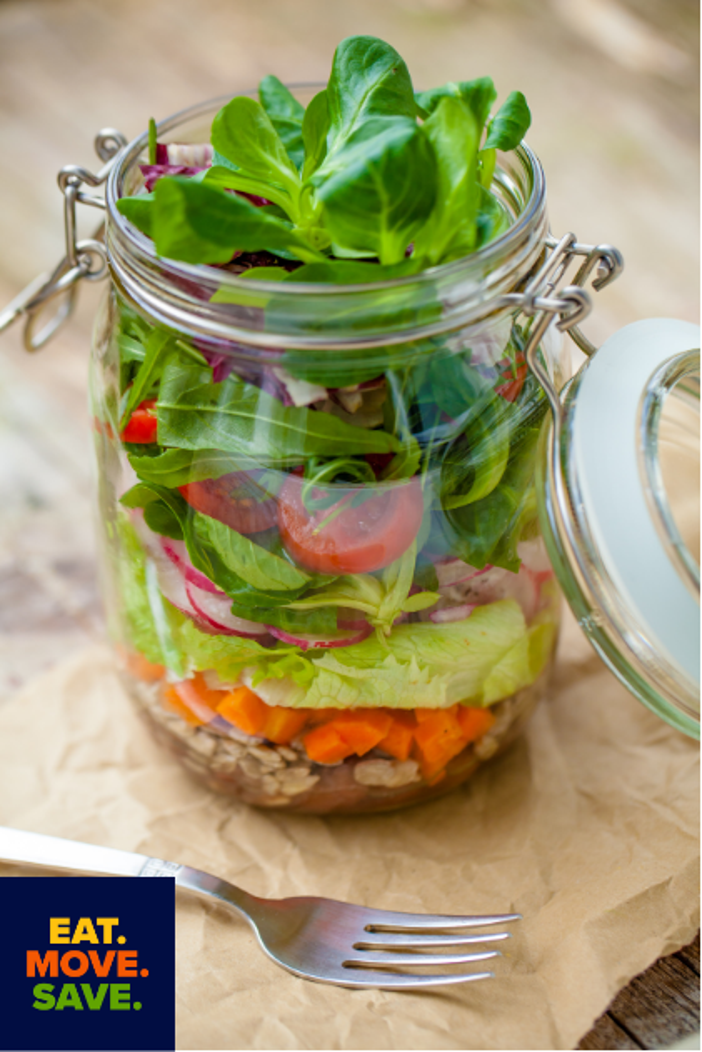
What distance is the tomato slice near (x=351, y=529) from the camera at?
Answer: approx. 32.1 cm
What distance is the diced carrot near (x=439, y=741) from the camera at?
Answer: approx. 36.4 cm
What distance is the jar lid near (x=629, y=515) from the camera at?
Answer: approx. 32.7 cm
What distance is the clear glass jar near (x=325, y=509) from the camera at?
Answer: approx. 32.0 cm
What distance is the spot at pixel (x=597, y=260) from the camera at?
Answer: approx. 35.4 cm
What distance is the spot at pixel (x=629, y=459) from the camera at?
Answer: approx. 33.1 cm
